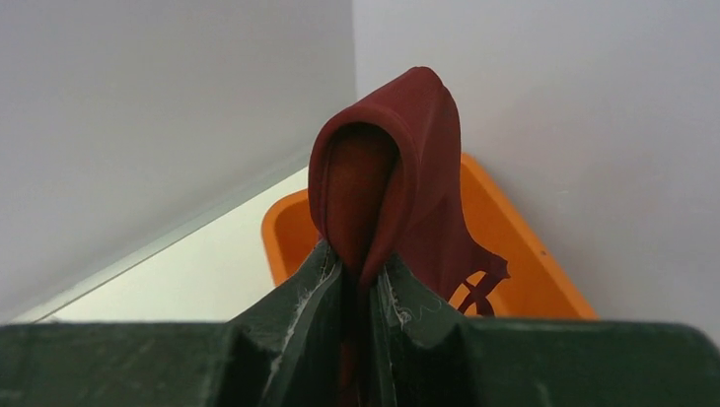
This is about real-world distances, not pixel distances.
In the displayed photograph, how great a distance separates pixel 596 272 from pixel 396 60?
0.360 meters

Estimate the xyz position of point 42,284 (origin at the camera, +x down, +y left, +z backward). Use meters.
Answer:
(0.108, 0.422, -0.567)

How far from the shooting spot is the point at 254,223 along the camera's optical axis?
637 mm

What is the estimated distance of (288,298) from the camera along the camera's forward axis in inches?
3.60

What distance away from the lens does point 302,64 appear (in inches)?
23.89

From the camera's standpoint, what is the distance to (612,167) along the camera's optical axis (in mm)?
391

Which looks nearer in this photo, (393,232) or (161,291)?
(393,232)

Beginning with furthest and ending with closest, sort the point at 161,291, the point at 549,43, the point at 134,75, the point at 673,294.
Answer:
the point at 161,291 → the point at 134,75 → the point at 673,294 → the point at 549,43

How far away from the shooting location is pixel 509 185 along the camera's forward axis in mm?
522

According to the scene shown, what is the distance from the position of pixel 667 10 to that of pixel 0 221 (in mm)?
660

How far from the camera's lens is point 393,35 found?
55.5 cm

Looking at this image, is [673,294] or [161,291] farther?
[161,291]

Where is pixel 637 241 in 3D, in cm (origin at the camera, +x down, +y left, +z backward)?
(3.7, -26.9, -41.1)

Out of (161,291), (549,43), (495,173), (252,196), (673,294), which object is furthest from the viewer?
(252,196)

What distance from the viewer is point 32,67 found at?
0.398 m

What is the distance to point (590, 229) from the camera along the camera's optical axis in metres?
0.451

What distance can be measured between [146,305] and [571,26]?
57.6 centimetres

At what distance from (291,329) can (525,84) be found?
41.4cm

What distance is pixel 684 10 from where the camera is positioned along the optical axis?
0.919ft

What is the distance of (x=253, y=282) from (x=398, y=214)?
49.9 centimetres

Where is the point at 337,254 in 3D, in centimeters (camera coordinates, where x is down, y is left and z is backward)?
(1.4, 0.6, -11.5)

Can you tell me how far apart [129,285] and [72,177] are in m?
0.166
